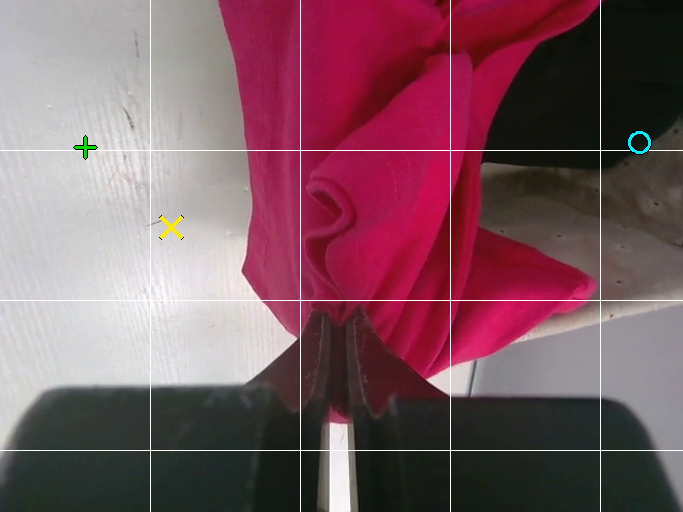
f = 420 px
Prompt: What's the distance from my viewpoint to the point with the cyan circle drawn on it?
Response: 26.9 centimeters

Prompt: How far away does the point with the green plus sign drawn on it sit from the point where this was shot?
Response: 25.4 centimeters

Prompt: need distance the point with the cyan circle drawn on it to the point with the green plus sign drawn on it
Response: 35.3 centimeters

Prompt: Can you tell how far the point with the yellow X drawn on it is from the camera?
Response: 28.9 centimeters

